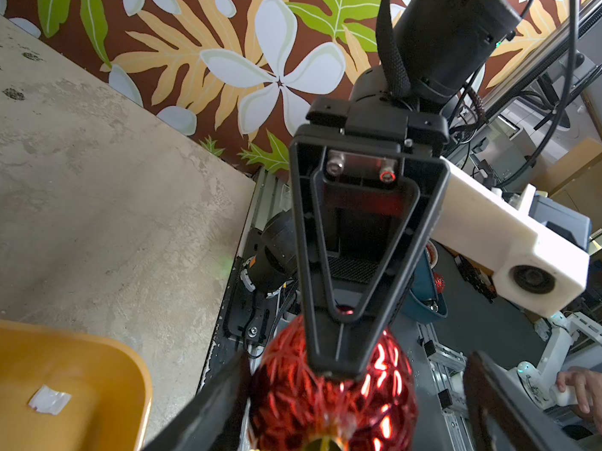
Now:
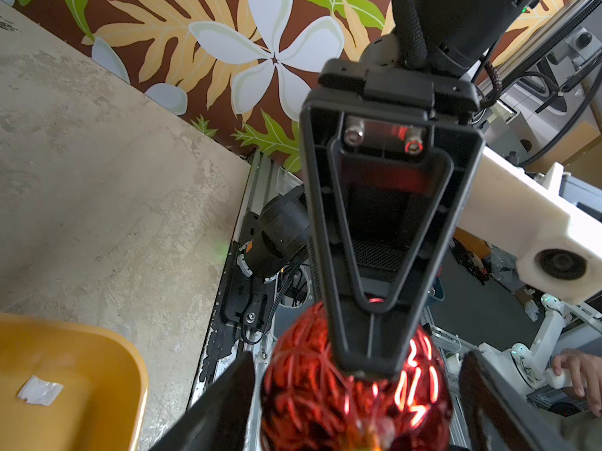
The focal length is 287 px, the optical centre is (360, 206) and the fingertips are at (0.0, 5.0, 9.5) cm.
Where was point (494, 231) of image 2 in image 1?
[473, 248]
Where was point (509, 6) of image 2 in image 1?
[482, 43]
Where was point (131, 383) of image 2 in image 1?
[135, 394]
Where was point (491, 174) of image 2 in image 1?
[467, 196]
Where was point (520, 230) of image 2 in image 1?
[494, 247]
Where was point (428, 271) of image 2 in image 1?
[393, 287]
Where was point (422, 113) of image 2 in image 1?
[395, 146]
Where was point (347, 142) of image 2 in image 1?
[329, 172]
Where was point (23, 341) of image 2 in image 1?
[36, 350]
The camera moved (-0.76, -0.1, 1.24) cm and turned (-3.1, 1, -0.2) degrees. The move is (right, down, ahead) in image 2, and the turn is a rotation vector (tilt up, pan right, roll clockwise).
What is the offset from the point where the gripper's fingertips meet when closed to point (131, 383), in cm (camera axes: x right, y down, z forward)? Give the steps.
Same point in image 1: (135, 394)
Lens distortion: small
Without the rotation = (135, 394) rotated by (3.1, -1, 0.2) degrees = (134, 374)
Disparity in y = 374 − 383 = -9 px, too small to triangulate
Depth ≈ 23.5 cm
Right of the camera ≈ -18.8 cm
Down from the camera ≈ 13.6 cm
Offset = (right, down, depth) − fingertips = (-18.8, 13.6, 23.5) − (0.0, 5.0, 9.5) = (-18.8, 8.6, 14.0) cm
Between the fingers? no
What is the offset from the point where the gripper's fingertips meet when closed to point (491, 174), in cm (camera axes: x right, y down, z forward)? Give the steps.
Same point in image 1: (467, 196)
Lens distortion: small
Without the rotation = (467, 196) rotated by (3.1, -1, 0.2) degrees = (462, 181)
Disparity in x = 462 − 491 = -29 px
Pixels from centre = 462 − 360 = 102 px
Depth = (focal length × move right − pixels from centre × move ahead) / disparity = (287 × (-0.76) − 102 × 1.24) / (-29) = (-218.12 − 126.48) / (-29) = -344.6 / (-29) = 11.9 cm
Right of the camera = (x − centre x) × depth / focal length = (491 − 360) × 11.9 / 287 = 5.4 cm
Down from the camera = (y − centre y) × depth / focal length = (174 − 206) × 11.9 / 287 = -1.3 cm
Offset = (right, down, depth) − fingertips = (5.4, -1.3, 11.9) − (0.0, 5.0, 9.5) = (5.4, -6.3, 2.4) cm
Between the fingers? no
